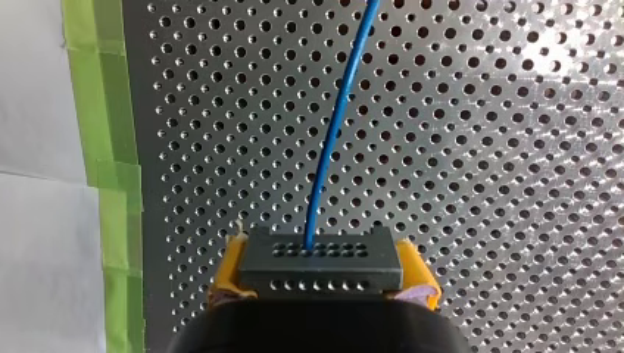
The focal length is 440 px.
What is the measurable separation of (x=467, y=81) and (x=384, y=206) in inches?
4.74

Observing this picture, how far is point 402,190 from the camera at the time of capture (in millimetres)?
377

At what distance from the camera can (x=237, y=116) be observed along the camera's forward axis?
370 millimetres

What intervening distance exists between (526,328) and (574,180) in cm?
14.5

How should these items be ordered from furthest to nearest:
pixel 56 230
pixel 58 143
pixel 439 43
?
1. pixel 56 230
2. pixel 58 143
3. pixel 439 43

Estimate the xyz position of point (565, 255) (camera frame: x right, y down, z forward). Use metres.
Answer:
(0.217, 0.057, 0.383)

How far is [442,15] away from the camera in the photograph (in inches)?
12.98

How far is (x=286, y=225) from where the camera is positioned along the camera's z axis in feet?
1.310

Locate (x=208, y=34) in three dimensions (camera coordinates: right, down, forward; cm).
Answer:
(-8.3, -12.2, 35.1)

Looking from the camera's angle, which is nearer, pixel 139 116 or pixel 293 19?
pixel 293 19

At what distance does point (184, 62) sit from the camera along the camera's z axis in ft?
1.180

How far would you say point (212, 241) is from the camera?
1.364 ft

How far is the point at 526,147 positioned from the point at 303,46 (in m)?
0.194

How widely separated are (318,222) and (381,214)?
2.24 inches

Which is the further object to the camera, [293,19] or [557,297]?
[557,297]

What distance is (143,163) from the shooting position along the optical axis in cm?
39.2

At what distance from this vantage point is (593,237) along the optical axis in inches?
14.78

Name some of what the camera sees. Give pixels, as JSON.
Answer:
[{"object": "dark grey connector", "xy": [320, 269]}, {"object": "blue cable", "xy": [334, 138]}]
